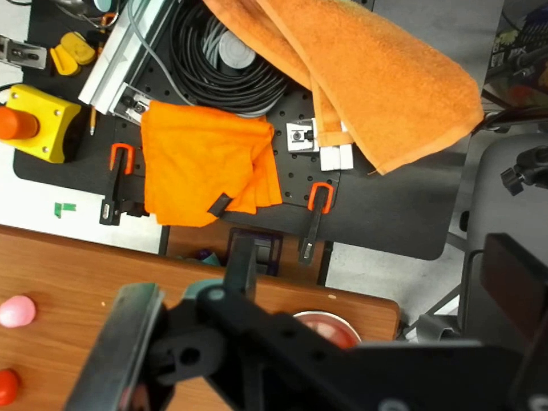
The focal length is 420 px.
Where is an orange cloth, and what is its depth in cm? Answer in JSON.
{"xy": [208, 153], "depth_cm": 52.2}
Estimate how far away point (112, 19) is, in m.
0.538
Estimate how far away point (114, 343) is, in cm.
9.4
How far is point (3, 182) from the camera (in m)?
1.402
